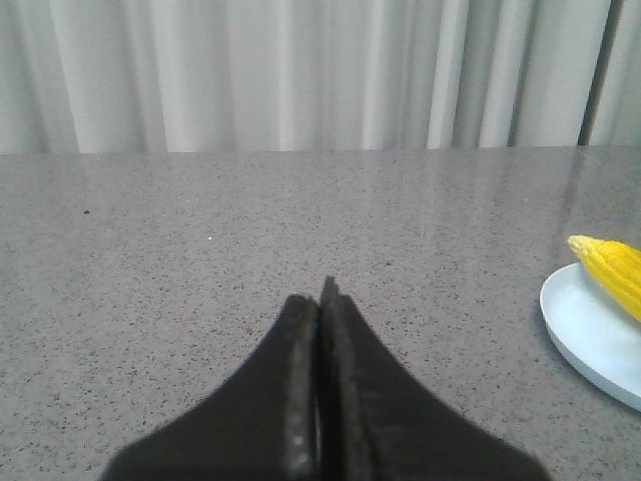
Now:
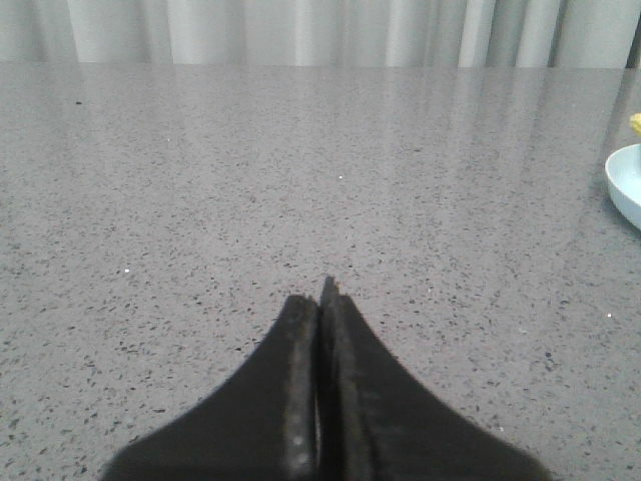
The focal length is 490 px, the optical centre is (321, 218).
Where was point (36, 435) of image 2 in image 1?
out of view
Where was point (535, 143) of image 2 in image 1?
[488, 252]
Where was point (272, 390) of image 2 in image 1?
on the gripper
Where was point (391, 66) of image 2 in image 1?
[366, 149]
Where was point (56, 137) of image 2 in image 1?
[70, 256]
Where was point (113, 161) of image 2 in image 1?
[124, 286]
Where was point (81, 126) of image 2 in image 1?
[91, 241]
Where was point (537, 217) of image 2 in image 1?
[483, 346]
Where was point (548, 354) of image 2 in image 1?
out of view
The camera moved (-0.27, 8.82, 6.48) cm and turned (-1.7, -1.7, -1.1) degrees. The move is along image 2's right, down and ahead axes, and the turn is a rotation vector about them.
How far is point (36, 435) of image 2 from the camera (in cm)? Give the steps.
In image 1: out of view, so can't triangulate
Depth ≈ 16.8 cm
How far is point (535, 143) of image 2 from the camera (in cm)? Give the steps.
In image 1: (488, 252)
Lens distortion: small
Corrected for the turn = (488, 252) rotated by (1.7, 1.7, 1.1) degrees = (504, 241)
Disparity in y = 241 - 143 = 98 px
Pixels from centre = 241 - 218 = 23 px
Depth = (focal length × move down - pixels from centre × move ahead) / disparity = (490 × 8.82 - 23 × 6.48) / 98 = (4321.8 - 149.04) / 98 = 4172.76 / 98 = 42.6 cm
